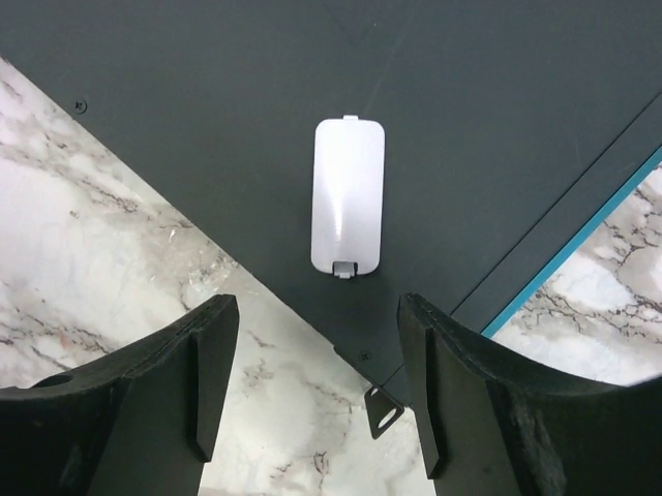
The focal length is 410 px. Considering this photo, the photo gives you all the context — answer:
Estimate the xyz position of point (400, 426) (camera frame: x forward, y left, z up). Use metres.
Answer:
(0.222, -0.037, -0.097)

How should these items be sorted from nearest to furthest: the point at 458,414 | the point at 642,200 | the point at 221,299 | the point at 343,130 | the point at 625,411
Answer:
the point at 625,411, the point at 458,414, the point at 221,299, the point at 343,130, the point at 642,200

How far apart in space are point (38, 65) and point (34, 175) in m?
0.07

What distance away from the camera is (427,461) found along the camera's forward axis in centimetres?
11.1

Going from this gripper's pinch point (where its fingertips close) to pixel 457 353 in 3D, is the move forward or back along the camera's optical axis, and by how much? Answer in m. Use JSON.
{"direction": "back", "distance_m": 0.062}

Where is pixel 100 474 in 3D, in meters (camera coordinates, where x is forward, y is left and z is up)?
(0.065, 0.038, -0.037)

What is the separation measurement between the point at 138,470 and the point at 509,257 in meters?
0.15

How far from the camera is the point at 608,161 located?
0.539 ft

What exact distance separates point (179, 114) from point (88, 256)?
0.334ft

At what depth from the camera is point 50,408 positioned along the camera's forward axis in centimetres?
5.1

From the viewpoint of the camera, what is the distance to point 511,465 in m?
0.06

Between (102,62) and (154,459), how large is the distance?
0.15m

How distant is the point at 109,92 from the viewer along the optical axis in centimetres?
16.0

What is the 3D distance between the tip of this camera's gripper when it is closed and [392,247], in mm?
41

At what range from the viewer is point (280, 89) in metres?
0.16

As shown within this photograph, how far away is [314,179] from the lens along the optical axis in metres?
0.16

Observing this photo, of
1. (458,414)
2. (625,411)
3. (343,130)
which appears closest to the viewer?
(625,411)

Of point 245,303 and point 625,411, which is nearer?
point 625,411

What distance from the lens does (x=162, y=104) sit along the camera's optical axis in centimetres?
16.1

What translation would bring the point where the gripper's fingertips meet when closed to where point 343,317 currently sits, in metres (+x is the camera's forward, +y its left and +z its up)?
(0.022, -0.010, -0.009)

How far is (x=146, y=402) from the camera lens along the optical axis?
77 mm

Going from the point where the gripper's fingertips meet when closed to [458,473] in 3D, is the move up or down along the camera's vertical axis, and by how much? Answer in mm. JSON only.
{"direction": "down", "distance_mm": 27}

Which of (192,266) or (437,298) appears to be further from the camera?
(192,266)

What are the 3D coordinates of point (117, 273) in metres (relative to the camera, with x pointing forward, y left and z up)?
(0.213, 0.114, -0.012)

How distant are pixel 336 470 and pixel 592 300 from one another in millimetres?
168

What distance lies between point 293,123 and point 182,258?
9.7 centimetres

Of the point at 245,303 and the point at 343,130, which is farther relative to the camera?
the point at 245,303
